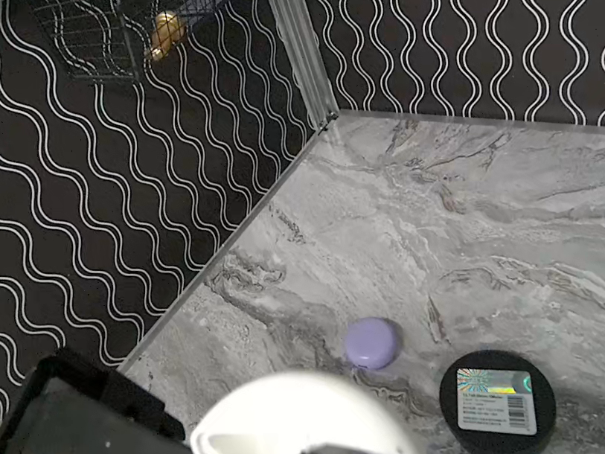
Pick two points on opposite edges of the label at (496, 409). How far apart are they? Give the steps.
Real size ≈ 4.6 cm
Opposite edges: (496, 432), (498, 370)
Size in the image = √((498 − 496)² + (432 − 370)²) = 62 px
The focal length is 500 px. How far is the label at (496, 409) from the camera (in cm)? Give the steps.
Distance = focal length × real size / size in the image = 500 × 4.6 / 62 = 37.1 cm
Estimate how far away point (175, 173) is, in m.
0.684
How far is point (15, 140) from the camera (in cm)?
52.0
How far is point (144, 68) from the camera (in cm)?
61.3
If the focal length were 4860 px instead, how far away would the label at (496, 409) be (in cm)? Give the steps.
Distance = focal length × real size / size in the image = 4860 × 4.6 / 62 = 360.6 cm
